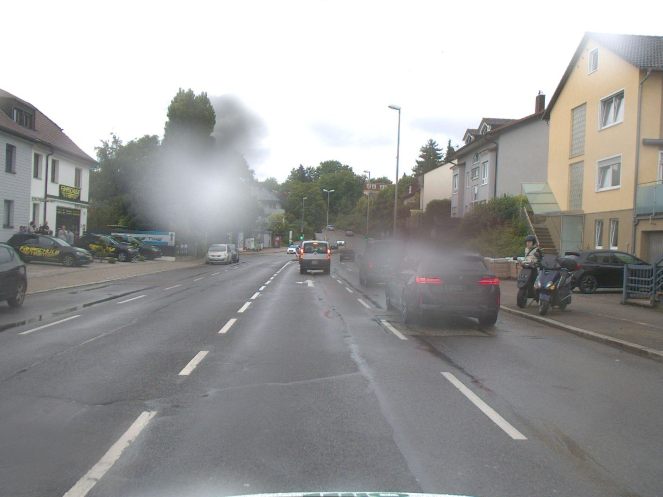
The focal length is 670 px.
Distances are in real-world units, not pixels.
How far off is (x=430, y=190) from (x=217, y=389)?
6683 cm

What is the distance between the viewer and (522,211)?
128 ft

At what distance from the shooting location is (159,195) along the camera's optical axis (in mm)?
54833

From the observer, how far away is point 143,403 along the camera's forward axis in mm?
6594

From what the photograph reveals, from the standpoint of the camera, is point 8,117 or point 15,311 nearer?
point 15,311

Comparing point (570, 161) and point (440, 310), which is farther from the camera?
point (570, 161)

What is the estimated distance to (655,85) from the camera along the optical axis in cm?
2848

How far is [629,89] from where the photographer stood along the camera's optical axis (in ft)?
96.2

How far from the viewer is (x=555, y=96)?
37452 millimetres

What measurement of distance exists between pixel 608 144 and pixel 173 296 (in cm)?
2173

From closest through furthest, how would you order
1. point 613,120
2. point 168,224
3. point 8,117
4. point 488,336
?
point 488,336 < point 613,120 < point 8,117 < point 168,224

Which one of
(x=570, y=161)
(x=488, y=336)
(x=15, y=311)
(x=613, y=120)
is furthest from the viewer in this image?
(x=570, y=161)

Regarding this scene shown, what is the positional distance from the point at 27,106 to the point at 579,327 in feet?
146

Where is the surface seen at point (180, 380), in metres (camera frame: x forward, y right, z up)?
(7.59, -1.72, -1.43)

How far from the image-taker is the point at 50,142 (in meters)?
41.3

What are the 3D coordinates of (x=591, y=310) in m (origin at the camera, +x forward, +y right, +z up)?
(16.11, 6.23, -1.40)

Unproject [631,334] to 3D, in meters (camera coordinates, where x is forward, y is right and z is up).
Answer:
(11.52, 5.13, -1.40)

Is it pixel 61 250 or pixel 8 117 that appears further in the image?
pixel 8 117

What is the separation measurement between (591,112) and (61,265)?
27.8 meters

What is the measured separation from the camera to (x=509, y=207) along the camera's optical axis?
39284mm

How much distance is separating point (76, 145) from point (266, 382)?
46.7m

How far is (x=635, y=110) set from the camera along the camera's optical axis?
2873cm

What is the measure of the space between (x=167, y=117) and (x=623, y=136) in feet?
155
